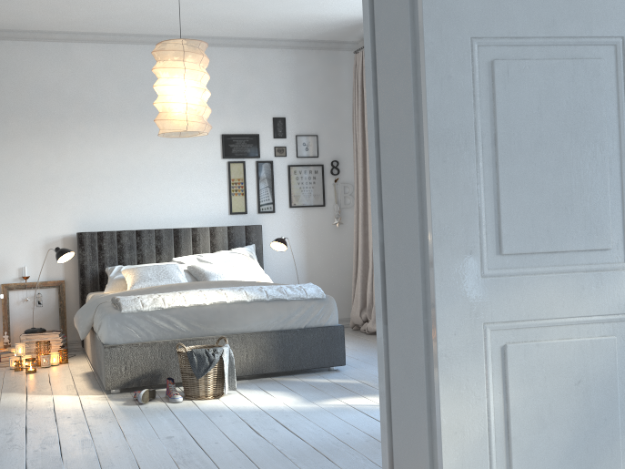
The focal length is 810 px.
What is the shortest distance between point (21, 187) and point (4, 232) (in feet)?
1.38

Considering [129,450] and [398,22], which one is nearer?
[398,22]

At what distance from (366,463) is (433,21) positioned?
2117 millimetres

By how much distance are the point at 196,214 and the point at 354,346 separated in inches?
78.0

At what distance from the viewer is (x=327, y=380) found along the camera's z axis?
5352mm

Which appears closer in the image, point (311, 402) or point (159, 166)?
point (311, 402)

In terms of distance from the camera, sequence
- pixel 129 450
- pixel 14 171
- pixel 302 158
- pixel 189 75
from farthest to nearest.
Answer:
pixel 302 158
pixel 14 171
pixel 189 75
pixel 129 450

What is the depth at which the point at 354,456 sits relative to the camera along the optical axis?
11.8 ft

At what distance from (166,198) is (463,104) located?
224 inches

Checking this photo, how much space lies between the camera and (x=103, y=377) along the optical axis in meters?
5.24

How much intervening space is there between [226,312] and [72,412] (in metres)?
1.18

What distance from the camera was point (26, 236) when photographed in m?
7.02

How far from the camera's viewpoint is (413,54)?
6.83 ft

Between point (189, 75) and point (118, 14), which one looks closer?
point (189, 75)

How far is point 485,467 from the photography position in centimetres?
204

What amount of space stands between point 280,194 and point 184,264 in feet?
4.24

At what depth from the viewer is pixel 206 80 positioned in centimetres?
467

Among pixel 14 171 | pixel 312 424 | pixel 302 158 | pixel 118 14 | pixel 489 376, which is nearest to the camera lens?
pixel 489 376

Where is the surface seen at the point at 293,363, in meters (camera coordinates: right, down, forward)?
(-0.13, 0.88, 5.54)

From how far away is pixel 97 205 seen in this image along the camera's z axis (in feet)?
23.7

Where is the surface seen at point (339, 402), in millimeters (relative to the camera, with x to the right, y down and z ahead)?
(157, 968, 4692)

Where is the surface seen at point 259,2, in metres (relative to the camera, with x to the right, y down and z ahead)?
(-0.42, -1.85, 6.40)

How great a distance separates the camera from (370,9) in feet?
7.62
